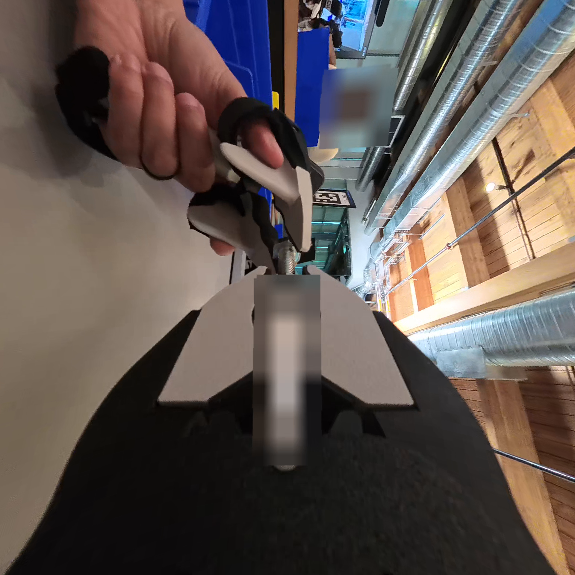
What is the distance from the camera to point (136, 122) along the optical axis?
136 millimetres

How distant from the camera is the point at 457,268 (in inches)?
136.02

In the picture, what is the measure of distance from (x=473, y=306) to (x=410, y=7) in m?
4.452

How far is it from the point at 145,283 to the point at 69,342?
95 millimetres

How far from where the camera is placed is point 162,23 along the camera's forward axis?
148 millimetres

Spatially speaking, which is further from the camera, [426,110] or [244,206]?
[426,110]

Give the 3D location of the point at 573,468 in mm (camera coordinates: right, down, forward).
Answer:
(2599, 1651, 2196)

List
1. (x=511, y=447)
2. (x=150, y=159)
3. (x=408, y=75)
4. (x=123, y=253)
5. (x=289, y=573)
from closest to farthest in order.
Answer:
(x=289, y=573) → (x=150, y=159) → (x=123, y=253) → (x=511, y=447) → (x=408, y=75)

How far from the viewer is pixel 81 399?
17.1cm

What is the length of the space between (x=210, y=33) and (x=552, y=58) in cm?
308.2

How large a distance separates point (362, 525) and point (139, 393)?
0.193 ft

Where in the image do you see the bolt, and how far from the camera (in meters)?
(286, 260), 0.141 meters

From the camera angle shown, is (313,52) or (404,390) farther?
(313,52)

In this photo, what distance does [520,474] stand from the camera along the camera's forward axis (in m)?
2.458

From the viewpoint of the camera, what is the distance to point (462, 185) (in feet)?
11.611

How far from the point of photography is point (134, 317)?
0.228 m

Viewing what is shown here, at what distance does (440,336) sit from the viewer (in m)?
2.775

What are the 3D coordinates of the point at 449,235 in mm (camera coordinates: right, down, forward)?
(2437, -775, 3619)
